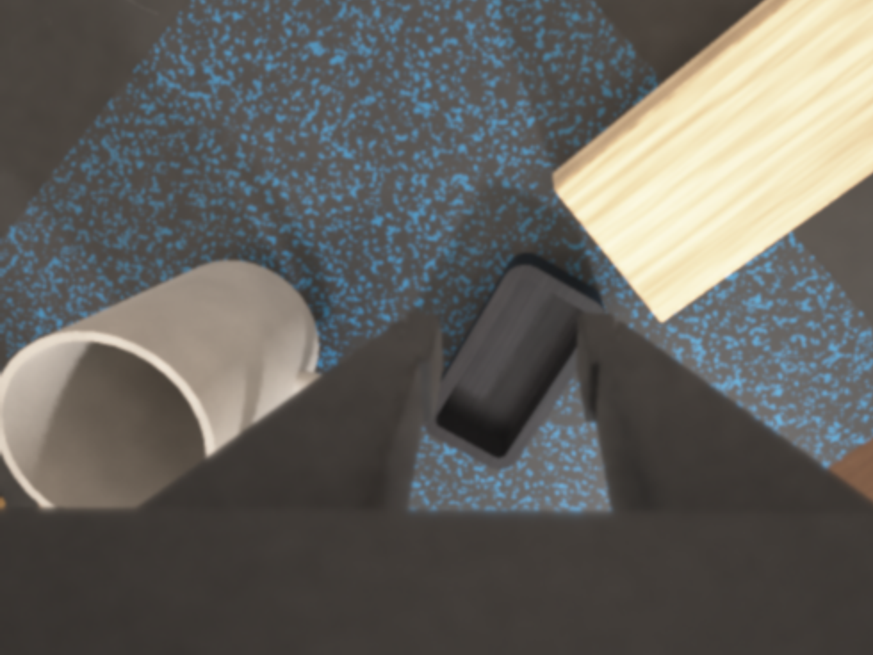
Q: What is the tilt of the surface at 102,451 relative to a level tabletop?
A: 90°
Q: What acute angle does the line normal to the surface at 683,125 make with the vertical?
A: 0°
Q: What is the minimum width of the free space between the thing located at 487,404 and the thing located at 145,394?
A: 2.5 centimeters
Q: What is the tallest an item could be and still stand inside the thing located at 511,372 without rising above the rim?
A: 1.7 centimeters
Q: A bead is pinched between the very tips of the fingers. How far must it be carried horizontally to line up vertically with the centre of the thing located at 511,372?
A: 6.3 centimeters
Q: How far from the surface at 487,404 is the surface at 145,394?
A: 14.8 centimeters
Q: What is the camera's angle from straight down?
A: 22°
